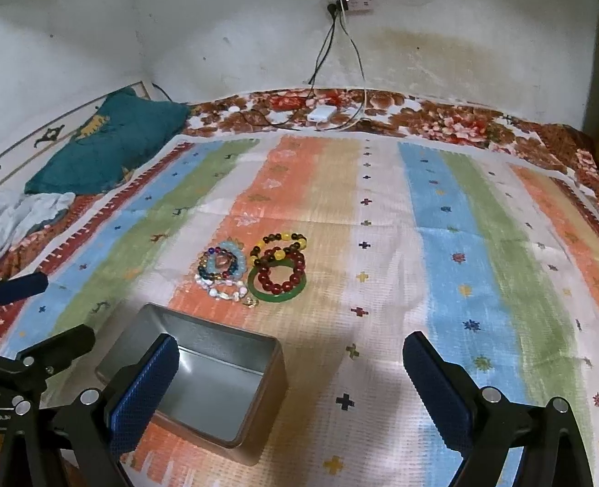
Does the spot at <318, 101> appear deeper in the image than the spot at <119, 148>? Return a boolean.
true
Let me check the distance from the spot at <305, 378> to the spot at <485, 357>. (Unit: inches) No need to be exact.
roughly 7 in
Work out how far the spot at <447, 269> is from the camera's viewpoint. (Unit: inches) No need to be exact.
roughly 13 in
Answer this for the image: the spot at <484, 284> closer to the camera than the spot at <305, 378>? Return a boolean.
false
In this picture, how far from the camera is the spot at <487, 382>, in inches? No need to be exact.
roughly 8 in
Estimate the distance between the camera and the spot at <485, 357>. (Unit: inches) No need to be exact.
roughly 9 in
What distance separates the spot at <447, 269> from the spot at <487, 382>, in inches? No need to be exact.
roughly 7 in
